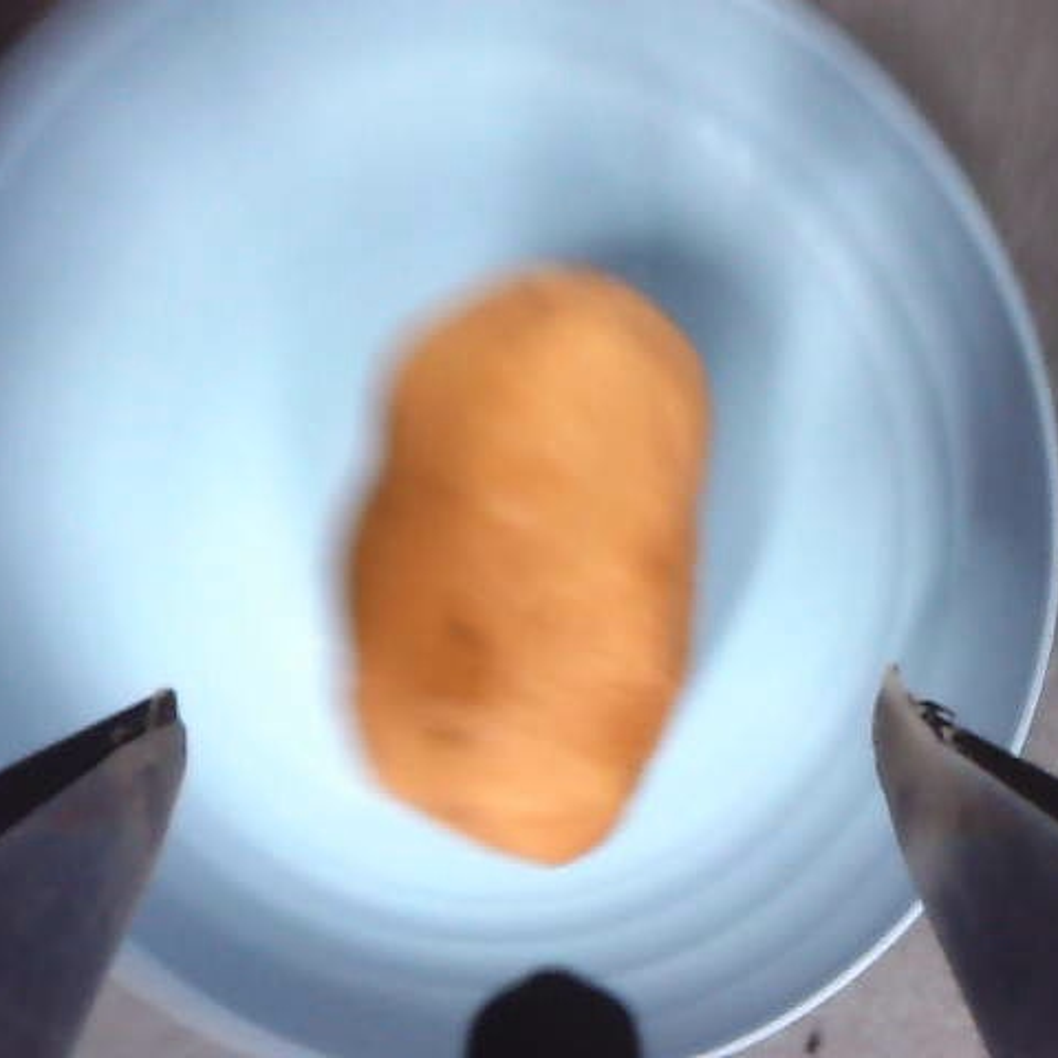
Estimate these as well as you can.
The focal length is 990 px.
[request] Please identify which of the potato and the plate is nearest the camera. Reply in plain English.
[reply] That would be the potato.
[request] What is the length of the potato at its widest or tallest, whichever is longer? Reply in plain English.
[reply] I make the potato about 9.3 cm.
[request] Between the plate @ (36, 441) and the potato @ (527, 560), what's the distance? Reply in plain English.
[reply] 10.5 cm
